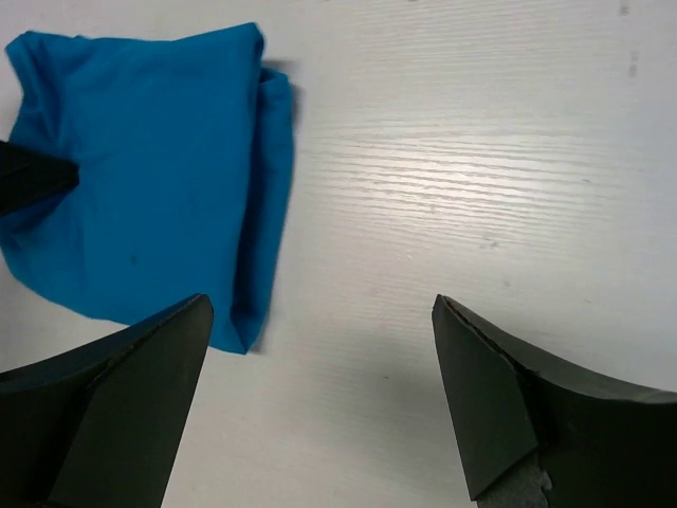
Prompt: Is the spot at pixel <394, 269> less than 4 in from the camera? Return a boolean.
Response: False

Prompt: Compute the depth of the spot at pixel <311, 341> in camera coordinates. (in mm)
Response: 273 mm.

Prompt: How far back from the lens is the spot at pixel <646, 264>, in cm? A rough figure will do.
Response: 21 cm.

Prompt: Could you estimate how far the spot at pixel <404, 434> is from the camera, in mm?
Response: 253 mm.

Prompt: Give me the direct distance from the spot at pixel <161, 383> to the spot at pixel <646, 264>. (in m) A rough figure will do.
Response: 0.23 m.

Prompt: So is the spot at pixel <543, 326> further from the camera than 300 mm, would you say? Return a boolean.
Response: False

